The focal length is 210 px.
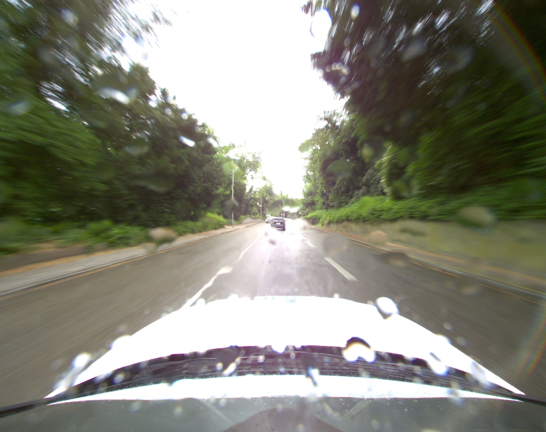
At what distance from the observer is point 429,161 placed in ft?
26.5

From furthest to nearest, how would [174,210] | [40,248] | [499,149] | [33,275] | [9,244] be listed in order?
[174,210] → [40,248] → [9,244] → [33,275] → [499,149]

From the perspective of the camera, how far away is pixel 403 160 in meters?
10.6

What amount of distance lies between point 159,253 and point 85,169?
14.9 feet

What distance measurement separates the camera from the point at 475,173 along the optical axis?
347 inches

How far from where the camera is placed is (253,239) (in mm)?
15726

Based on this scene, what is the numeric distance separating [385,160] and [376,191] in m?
6.21

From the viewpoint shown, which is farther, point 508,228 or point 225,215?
point 225,215

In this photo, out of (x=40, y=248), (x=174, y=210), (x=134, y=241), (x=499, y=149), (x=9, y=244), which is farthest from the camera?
(x=174, y=210)

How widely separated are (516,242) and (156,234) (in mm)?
16750

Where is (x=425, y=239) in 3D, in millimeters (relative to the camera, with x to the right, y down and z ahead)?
(6471, 979, 8913)

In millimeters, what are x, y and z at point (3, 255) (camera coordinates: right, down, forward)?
(-8146, 1191, 6622)

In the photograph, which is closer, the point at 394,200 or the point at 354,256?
the point at 354,256

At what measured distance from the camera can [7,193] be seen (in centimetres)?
692

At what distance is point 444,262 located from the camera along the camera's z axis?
6.74 metres

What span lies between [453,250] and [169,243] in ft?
47.5

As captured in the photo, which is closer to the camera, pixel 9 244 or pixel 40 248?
pixel 9 244

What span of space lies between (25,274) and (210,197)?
18.6 meters

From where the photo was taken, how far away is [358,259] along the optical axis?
7.95 metres

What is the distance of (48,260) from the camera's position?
780 cm

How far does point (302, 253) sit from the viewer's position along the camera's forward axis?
30.3 ft

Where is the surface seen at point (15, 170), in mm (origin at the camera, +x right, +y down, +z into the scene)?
(-8423, -1453, 7137)

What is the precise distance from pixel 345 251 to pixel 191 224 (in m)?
15.2
